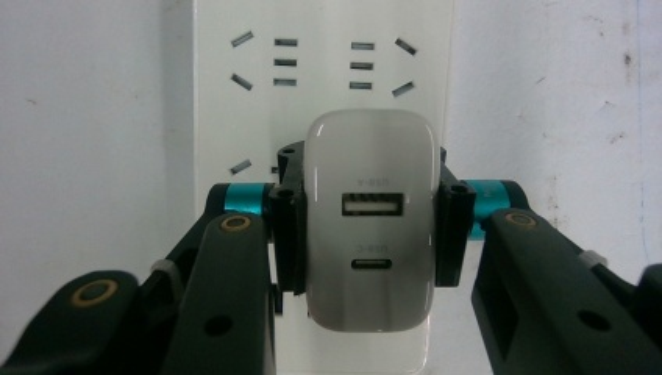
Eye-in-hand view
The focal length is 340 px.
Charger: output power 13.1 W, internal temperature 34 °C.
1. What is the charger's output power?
The charger's output power is 13.1 W.
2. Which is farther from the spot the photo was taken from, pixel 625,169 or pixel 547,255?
pixel 625,169
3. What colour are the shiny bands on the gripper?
The shiny bands are teal.
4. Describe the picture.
A black robotic gripper holds a white charger with two USB ports over a white power strip on a pale surface.
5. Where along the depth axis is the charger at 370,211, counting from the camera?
8.8 cm
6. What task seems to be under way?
The gripper seems to be plugging a charger into a power strip or pulling it out.
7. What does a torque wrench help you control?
It helps you control how tightly a bolt or nut is turned.
